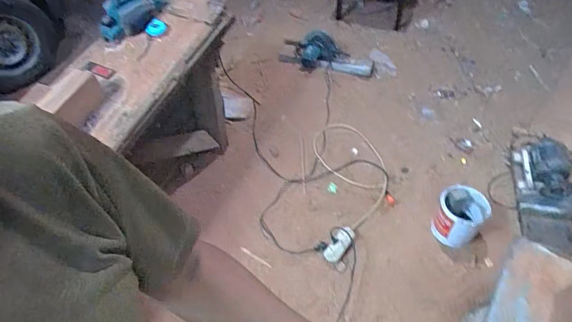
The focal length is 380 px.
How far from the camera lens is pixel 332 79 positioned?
7.448 feet

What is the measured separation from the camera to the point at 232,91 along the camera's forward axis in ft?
6.918

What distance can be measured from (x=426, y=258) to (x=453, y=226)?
0.565 ft

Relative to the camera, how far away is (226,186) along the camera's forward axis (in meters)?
1.750

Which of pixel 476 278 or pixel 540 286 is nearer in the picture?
pixel 540 286

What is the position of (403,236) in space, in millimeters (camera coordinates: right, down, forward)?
(507, 327, 1624)

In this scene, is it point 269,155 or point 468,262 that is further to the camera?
point 269,155

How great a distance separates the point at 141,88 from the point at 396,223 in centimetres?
118.4

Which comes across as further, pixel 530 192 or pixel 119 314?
pixel 530 192

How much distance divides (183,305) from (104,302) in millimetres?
241

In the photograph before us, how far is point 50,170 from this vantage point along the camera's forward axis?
223 millimetres

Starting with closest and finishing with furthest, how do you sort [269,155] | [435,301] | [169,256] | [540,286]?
[169,256]
[540,286]
[435,301]
[269,155]

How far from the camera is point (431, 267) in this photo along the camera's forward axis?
1.513 m

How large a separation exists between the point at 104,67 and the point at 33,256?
1.319 metres

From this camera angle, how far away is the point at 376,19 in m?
2.640

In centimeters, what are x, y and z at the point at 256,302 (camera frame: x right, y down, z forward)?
(-3.7, 17.9, 47.4)

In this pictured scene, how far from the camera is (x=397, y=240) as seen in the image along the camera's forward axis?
63.13 inches

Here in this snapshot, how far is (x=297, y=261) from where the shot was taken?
5.009 ft

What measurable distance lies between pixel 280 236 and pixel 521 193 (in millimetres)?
1107

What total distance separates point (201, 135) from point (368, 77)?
1.188 metres

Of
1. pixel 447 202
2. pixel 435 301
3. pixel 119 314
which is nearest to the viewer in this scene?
pixel 119 314

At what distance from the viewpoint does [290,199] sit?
171.7cm

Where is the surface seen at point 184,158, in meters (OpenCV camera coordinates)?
(-0.462, -0.012, 1.715)
